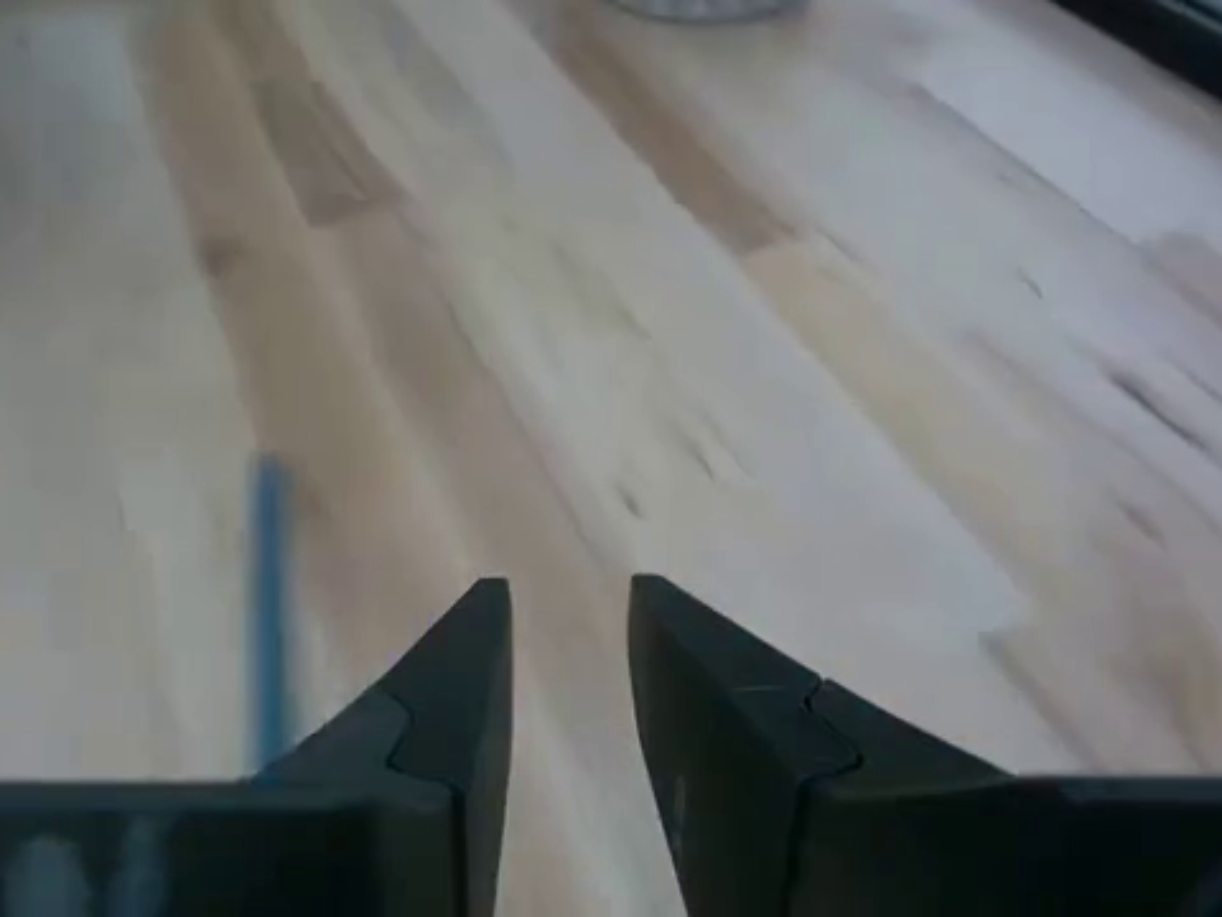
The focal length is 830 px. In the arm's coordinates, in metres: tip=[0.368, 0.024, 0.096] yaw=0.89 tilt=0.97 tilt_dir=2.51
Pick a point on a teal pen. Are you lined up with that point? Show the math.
Teal pen: pixel (268, 599)
Going straight down, the gripper lands at: (562, 804)
Gap right in the image ≈ -0.083 m
Gap up in the image ≈ 0.056 m
Image right, in the arm's axes = (cos(yaw), sin(yaw)) = (cos(0.89), sin(0.89)) = (0.629, 0.777)
Image up, in the arm's axes = (-sin(yaw), cos(yaw)) = (-0.777, 0.629)
Move = gap right · image right + gap up · image up = -0.083 · (0.629, 0.777) + 0.056 · (-0.777, 0.629) = (-0.096, -0.029) m
New position = tip + move = (0.368, 0.024) + (-0.096, -0.029) = (0.272, -0.005) m
Length of the move = √((-0.096)² + (-0.029)²) = 0.100 m
Lined up (within 0.02 m)? 0.100 ≥ 0.02, so no
